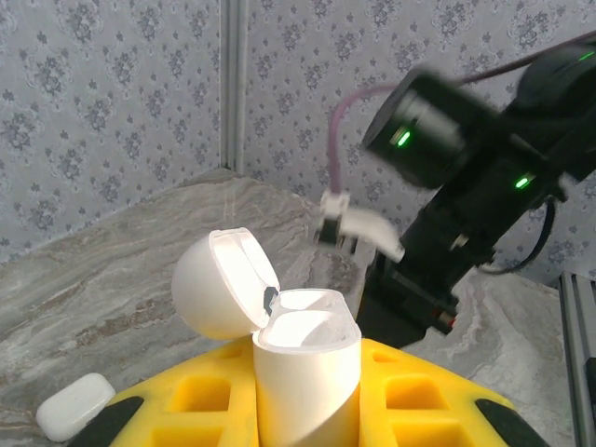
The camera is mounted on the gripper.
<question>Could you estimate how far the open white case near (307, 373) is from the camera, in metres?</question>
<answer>0.059 m.</answer>
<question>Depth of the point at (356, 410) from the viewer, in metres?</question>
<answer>0.063 m.</answer>
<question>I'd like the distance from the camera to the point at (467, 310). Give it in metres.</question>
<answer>0.531 m.</answer>
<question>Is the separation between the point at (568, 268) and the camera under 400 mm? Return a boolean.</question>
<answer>False</answer>
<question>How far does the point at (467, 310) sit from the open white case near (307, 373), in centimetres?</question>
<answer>54.4 cm.</answer>
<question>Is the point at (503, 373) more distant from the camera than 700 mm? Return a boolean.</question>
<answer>False</answer>
